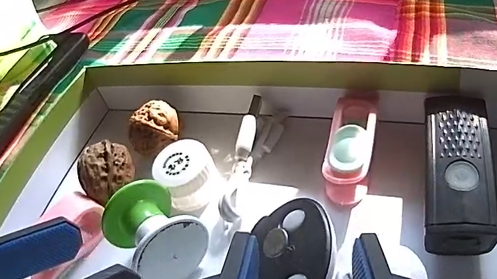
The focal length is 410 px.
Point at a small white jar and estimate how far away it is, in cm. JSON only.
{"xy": [182, 168], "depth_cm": 17.2}
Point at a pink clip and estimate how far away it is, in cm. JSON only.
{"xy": [349, 148], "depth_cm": 16.0}
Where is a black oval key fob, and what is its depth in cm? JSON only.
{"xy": [294, 268], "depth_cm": 13.3}
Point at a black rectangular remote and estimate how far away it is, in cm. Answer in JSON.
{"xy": [461, 185], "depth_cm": 13.9}
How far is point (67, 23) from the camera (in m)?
0.36
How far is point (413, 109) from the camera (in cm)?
18.2
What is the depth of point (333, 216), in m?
0.17
